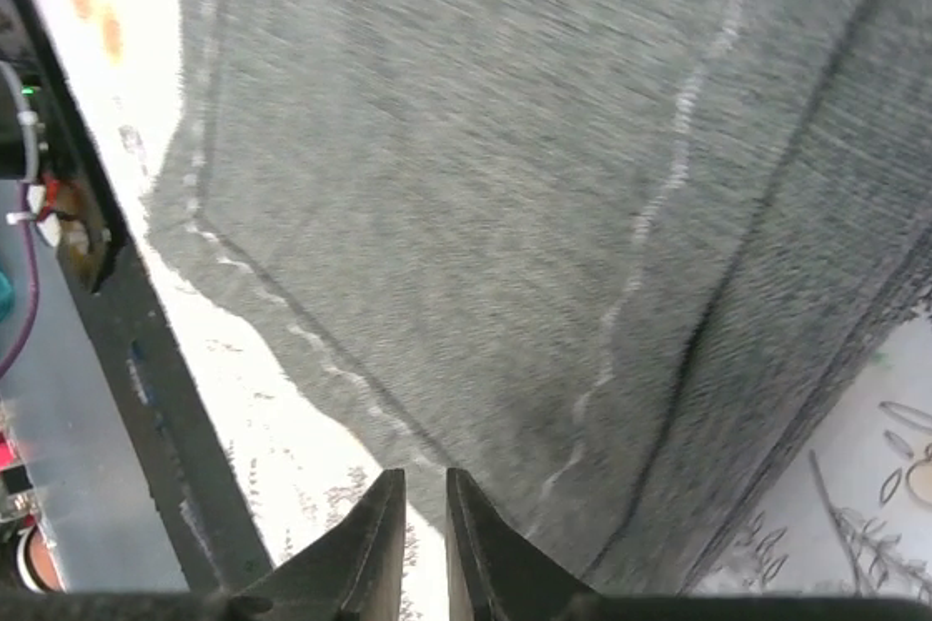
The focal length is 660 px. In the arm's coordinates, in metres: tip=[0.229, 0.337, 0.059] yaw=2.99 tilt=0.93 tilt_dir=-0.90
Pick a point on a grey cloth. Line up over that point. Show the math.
Grey cloth: pixel (613, 233)
Where the gripper would land: (515, 446)
Error right in the picture ≈ 0.026 m
Error up in the picture ≈ 0.056 m
Picture right, in the arm's axes = (cos(yaw), sin(yaw)) = (cos(2.99), sin(2.99)) = (-0.989, 0.151)
Picture up, in the arm's axes = (-sin(yaw), cos(yaw)) = (-0.151, -0.989)
Move = error right * picture right + error up * picture up = 0.026 * (-0.989, 0.151) + 0.056 * (-0.151, -0.989) = (-0.034, -0.051) m
Target = tip + move = (0.229, 0.337) + (-0.034, -0.051) = (0.195, 0.286) m
Distance to move = sqrt((-0.034)^2 + (-0.051)^2) = 0.061 m
Lined up before the move (within 0.02 m)? 0.061 >= 0.02, so no
